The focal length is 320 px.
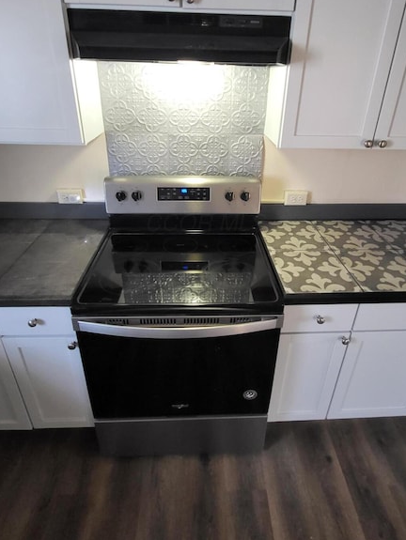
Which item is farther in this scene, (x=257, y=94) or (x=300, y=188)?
(x=300, y=188)

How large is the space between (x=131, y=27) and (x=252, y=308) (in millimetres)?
1098

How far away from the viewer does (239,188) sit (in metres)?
1.54

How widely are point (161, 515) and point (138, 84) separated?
74.7 inches

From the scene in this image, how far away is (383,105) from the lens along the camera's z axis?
120 centimetres

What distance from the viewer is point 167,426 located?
157 centimetres

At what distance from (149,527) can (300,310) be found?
1113mm

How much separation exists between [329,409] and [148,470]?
0.92 m

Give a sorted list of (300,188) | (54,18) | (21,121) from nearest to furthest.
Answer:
(54,18) < (21,121) < (300,188)

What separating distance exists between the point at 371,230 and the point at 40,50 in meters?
1.72

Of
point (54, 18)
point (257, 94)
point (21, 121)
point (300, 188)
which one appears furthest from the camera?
point (300, 188)

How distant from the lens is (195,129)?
4.83 feet

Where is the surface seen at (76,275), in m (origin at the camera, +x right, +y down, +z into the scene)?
(-0.53, 0.01, 1.37)

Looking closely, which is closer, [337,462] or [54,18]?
[54,18]

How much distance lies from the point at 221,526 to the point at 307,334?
2.91ft

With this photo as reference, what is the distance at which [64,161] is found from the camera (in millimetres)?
1575

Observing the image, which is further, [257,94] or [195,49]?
[257,94]

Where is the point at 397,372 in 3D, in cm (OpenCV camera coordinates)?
(91, 46, 158)

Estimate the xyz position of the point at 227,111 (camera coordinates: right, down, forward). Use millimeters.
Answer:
(120, -771, 1432)

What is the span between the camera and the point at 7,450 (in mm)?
1757

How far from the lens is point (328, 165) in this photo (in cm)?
163

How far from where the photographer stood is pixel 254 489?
164 centimetres

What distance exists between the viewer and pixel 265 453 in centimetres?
176
